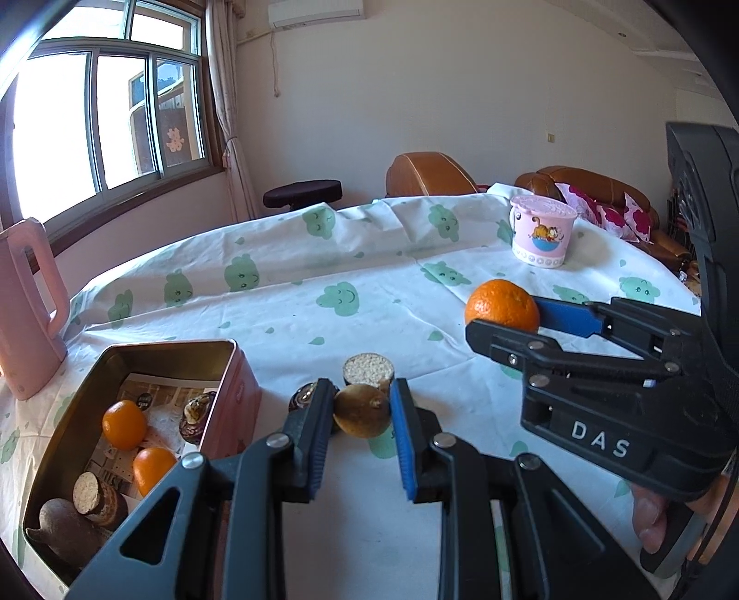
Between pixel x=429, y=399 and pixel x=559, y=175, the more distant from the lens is pixel x=559, y=175.
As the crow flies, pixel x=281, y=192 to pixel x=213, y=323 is 1.9 m.
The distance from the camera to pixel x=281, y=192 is 1.9 m.
